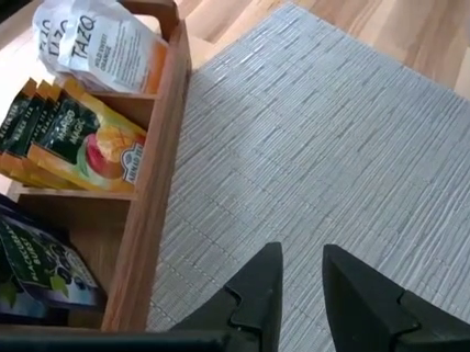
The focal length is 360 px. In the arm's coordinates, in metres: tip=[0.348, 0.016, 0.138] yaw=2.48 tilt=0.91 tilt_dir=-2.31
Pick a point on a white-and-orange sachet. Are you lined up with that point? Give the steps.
White-and-orange sachet: at (97, 44)
Going straight down, the gripper lands at: (272, 343)
Offset right in the image ≈ -0.127 m
Offset up in the image ≈ 0.175 m
Image right, in the arm's axes = (cos(yaw), sin(yaw)) = (cos(2.48), sin(2.48)) = (-0.789, 0.614)
Image up, in the arm's axes = (-sin(yaw), cos(yaw)) = (-0.614, -0.789)
Move = offset right × image right + offset up × image up = -0.127 × (-0.789, 0.614) + 0.175 × (-0.614, -0.789) = (-0.007, -0.216) m
New position = tip + move = (0.348, 0.016) + (-0.007, -0.216) = (0.341, -0.200) m
Distance to move = √((-0.007)² + (-0.216)²) = 0.216 m
Lined up (within 0.02 m)? 0.216 ≥ 0.02, so no
